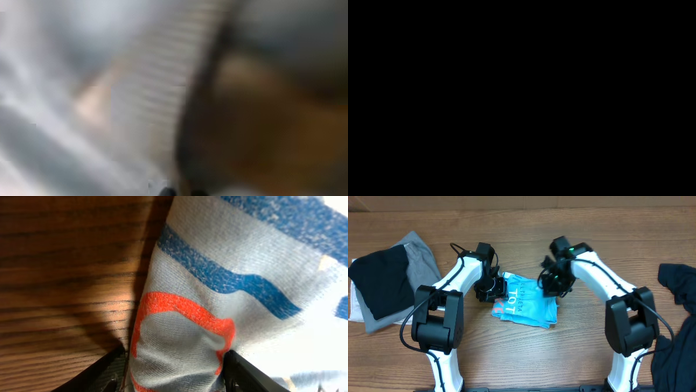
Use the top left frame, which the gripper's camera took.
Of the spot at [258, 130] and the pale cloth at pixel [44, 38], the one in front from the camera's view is the spot at [258, 130].
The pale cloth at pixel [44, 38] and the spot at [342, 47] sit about 4.7 inches from each other.
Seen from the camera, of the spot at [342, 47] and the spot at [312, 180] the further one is the spot at [312, 180].
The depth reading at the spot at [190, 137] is 6.1 inches.
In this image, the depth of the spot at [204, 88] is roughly 5.6 inches.
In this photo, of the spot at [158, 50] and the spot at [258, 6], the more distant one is the spot at [158, 50].
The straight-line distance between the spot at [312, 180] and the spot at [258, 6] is 2.7 inches.
